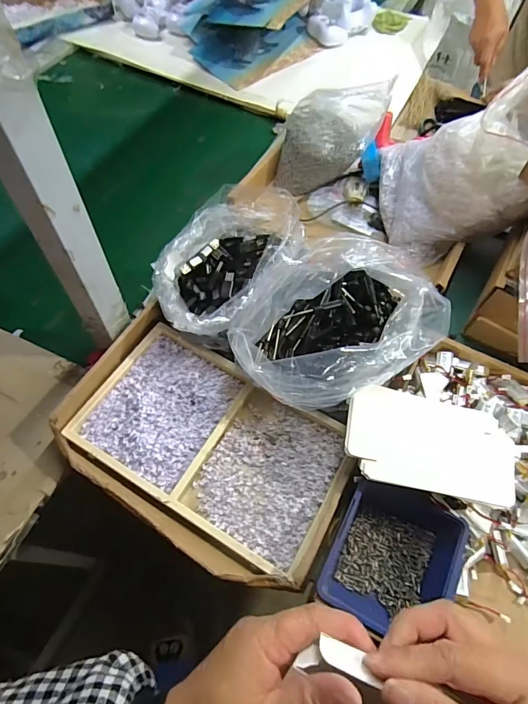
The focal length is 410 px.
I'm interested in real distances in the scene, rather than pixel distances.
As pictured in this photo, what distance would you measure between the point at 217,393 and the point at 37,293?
1.080 feet

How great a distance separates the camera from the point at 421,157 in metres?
0.640

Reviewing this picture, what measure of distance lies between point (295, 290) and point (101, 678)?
370 mm

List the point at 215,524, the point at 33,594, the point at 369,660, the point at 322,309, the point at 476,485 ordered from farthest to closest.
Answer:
the point at 33,594 → the point at 322,309 → the point at 215,524 → the point at 476,485 → the point at 369,660

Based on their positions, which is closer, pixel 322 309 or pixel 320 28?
pixel 322 309

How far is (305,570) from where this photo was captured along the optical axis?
42.7 cm

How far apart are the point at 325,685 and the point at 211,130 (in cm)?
96.6

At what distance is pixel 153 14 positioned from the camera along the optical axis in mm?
1043

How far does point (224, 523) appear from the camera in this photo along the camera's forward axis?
1.561 feet

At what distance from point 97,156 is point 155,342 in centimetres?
50.5

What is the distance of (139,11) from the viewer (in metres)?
1.035

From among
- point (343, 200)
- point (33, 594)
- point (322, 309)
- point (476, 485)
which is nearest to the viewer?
point (476, 485)

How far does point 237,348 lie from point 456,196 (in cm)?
40.8

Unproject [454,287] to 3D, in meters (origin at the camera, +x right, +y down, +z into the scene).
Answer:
(0.327, -0.111, 0.701)

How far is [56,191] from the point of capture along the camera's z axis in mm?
356

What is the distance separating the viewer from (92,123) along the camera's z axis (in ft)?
2.939

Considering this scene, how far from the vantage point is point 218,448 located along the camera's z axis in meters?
0.517

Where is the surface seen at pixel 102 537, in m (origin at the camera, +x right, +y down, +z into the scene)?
(-0.377, 0.435, 0.957)

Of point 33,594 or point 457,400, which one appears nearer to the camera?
point 457,400

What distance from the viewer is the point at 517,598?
46.0 cm

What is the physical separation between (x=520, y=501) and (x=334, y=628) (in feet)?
1.170

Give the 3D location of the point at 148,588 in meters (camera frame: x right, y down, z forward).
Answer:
(-0.267, 0.547, 0.947)

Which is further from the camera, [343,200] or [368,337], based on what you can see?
[343,200]
